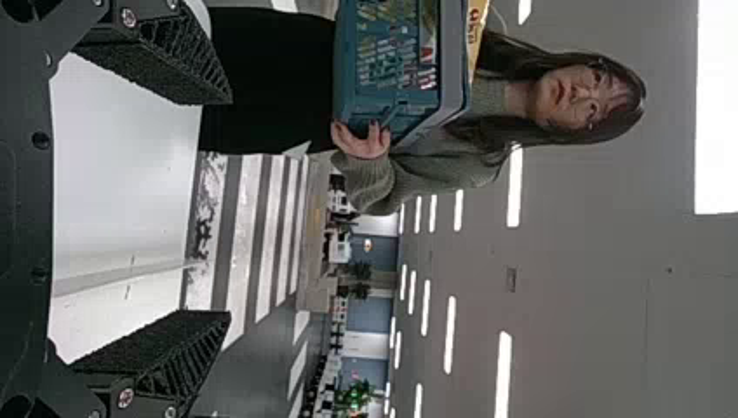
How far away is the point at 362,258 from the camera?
14.881m

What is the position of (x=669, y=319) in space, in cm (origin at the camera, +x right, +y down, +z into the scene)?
(160.8, 60.3, 200.4)

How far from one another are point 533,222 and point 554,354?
1.238m

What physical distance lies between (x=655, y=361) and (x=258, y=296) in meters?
3.338

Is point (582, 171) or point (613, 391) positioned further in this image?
point (582, 171)

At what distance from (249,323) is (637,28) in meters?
3.963

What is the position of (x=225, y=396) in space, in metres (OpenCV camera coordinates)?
(-1.210, 1.593, 3.156)

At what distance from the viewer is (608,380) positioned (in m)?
2.431

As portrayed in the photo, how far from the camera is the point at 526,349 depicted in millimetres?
3609

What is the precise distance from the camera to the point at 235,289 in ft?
10.541

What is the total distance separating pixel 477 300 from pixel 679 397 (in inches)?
129.00

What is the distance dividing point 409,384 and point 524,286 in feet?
22.954

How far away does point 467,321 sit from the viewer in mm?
5542

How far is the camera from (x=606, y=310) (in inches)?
99.14

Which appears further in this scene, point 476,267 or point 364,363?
point 364,363

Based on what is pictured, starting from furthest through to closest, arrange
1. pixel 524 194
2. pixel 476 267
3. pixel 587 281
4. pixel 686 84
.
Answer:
pixel 476 267
pixel 524 194
pixel 587 281
pixel 686 84

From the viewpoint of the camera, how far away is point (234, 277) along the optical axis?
311.7 cm

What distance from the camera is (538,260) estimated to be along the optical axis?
3.538 m

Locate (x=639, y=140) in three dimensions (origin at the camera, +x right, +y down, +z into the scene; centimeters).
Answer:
(170.2, -42.3, 235.5)

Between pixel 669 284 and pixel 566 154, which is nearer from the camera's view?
pixel 669 284

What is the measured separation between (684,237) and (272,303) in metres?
4.029

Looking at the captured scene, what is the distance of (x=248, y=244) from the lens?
3.435 m

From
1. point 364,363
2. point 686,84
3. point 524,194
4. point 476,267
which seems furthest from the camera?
point 364,363
